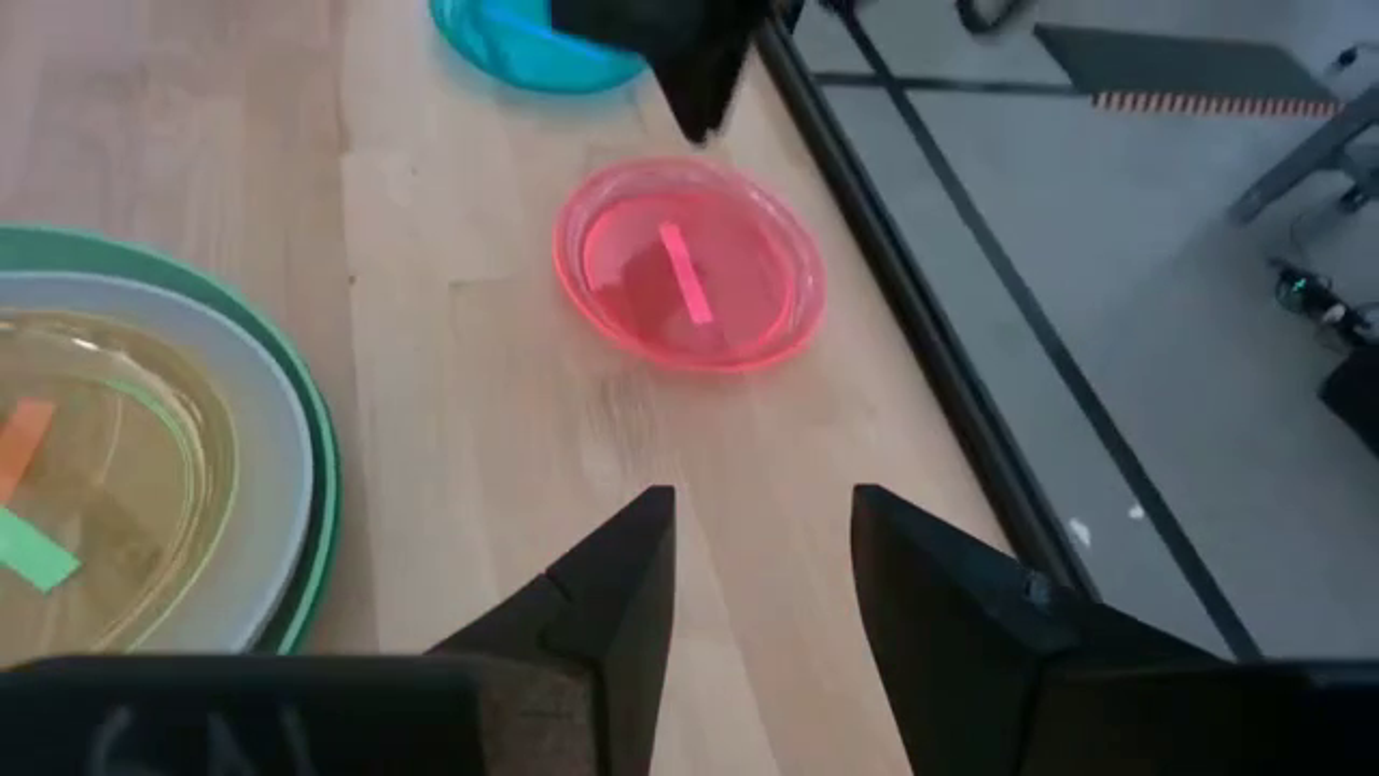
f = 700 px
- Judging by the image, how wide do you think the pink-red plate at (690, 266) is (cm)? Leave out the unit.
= 15.6
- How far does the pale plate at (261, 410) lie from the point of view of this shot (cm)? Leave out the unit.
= 25.5
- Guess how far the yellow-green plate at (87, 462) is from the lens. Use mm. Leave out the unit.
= 245
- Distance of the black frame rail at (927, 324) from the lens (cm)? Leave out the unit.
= 40.6
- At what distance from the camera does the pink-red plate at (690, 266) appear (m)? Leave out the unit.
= 0.405
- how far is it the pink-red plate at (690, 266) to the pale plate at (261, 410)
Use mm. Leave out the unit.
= 232
